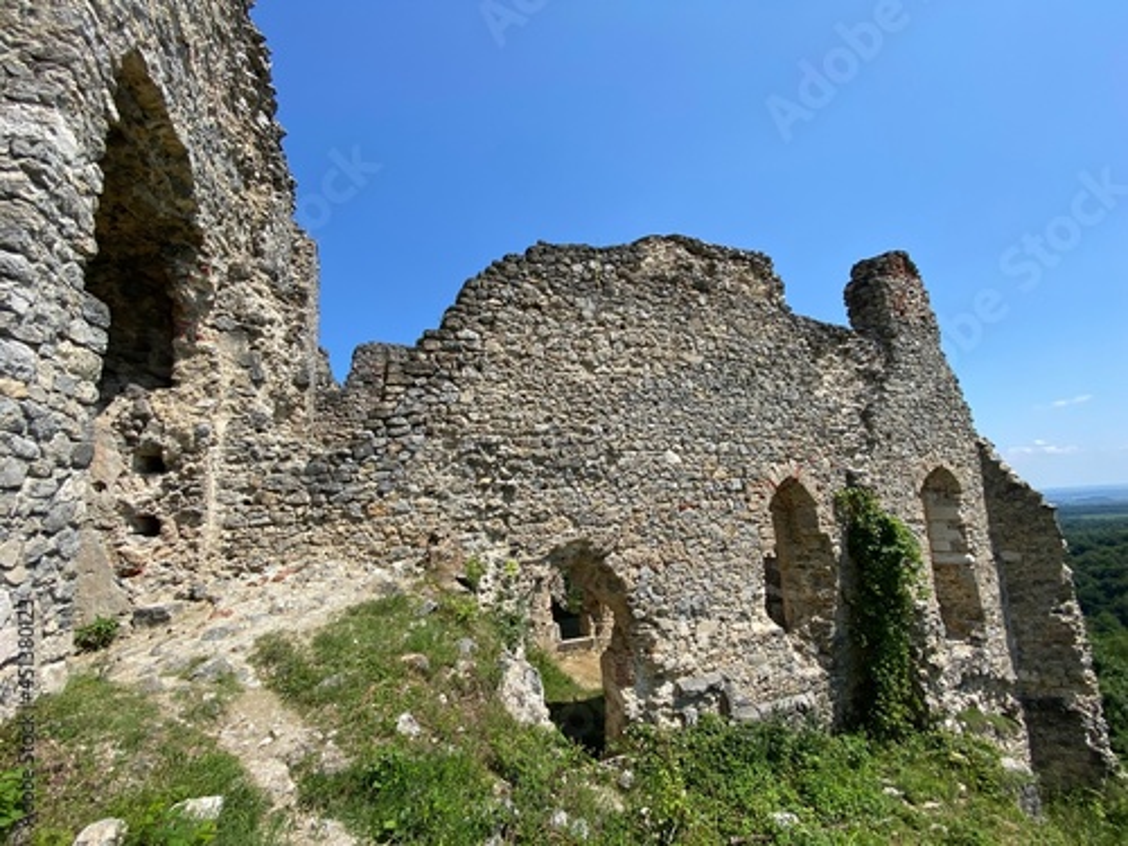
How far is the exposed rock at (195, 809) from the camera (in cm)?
290.1
